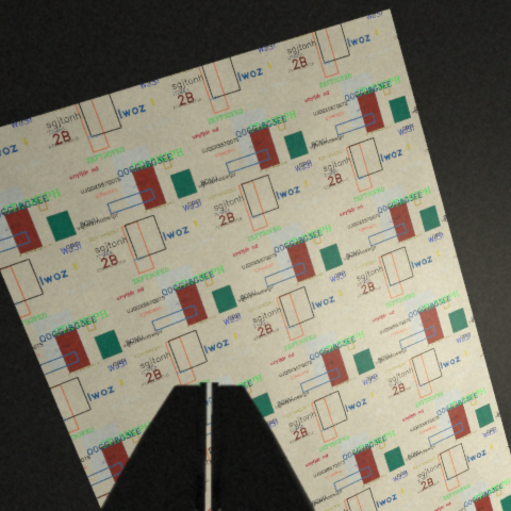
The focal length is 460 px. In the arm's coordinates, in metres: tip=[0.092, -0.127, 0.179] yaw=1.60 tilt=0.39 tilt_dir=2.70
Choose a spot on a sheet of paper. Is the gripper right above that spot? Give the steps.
Sheet of paper: at (253, 269)
Where the gripper would land: (162, 296)
Gap right in the picture: about 0.043 m
Gap up in the picture: about 0.012 m
Picture right, in the arm's axes = (cos(yaw), sin(yaw)) = (cos(1.60), sin(1.60)) = (-0.029, 1.000)
Picture up, in the arm's axes = (-sin(yaw), cos(yaw)) = (-1.000, -0.029)
Move = gap right * picture right + gap up * picture up = 0.043 * (-0.029, 1.000) + 0.012 * (-1.000, -0.029) = (-0.013, 0.043) m
Goal = tip + move = (0.092, -0.127) + (-0.013, 0.043) = (0.079, -0.084) m
Distance to move = sqrt((-0.013)^2 + 0.043^2) = 0.045 m
Lined up (within 0.02 m)? 0.045 >= 0.02, so no
